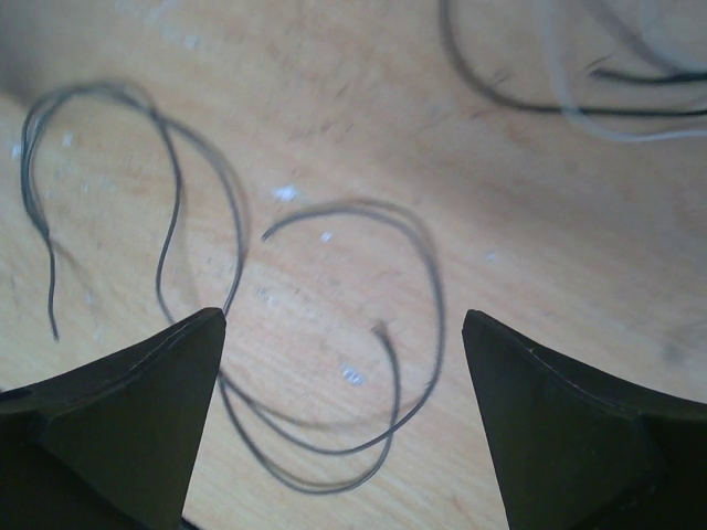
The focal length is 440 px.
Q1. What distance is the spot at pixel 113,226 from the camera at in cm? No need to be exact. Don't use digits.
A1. twenty-nine centimetres

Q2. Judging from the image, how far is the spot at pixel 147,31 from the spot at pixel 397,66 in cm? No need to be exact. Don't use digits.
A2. fifteen centimetres

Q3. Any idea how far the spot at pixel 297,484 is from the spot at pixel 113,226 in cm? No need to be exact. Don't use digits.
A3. twenty-one centimetres

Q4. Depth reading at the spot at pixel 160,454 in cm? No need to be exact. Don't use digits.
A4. ten centimetres

